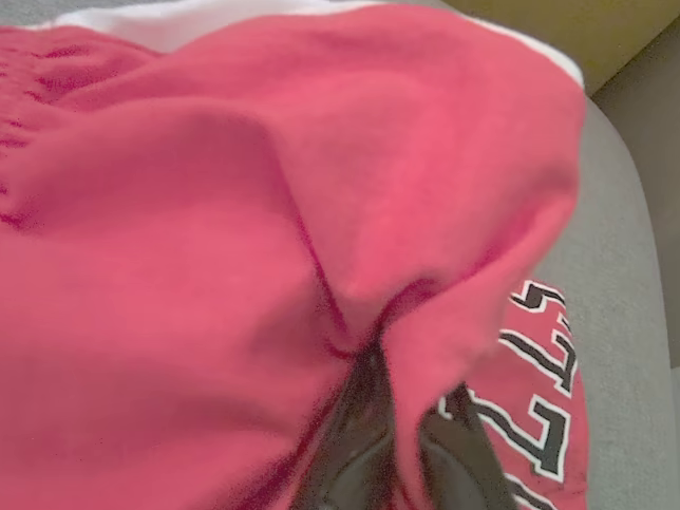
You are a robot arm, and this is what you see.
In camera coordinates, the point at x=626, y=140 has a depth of 16.1 inches.
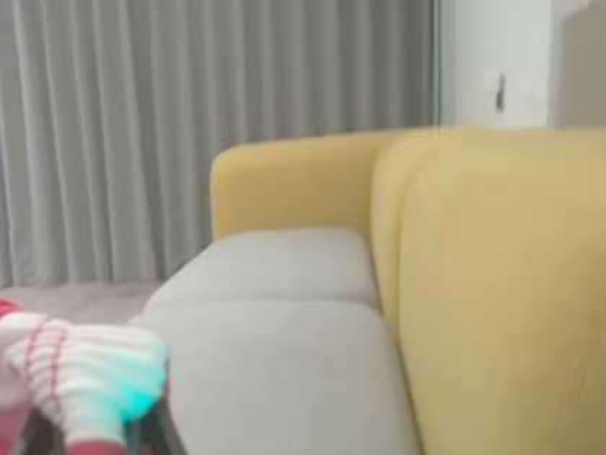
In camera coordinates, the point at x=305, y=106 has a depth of 149.7 inches.
